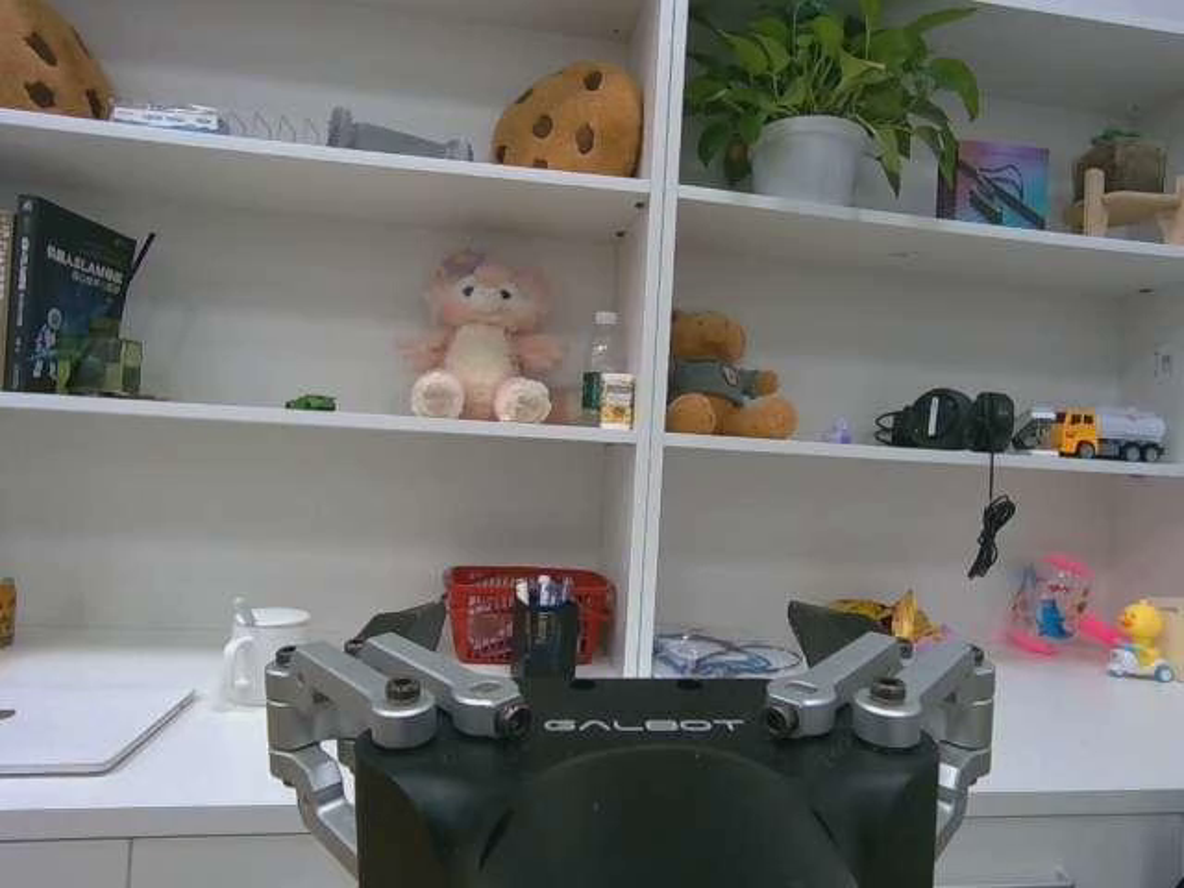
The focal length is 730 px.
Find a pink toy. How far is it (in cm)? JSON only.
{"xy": [487, 304], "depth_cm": 107.7}
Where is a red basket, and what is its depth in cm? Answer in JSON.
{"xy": [478, 591], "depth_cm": 101.9}
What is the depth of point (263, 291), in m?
1.148
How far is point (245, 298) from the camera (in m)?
1.145
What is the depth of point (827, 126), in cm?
103.4
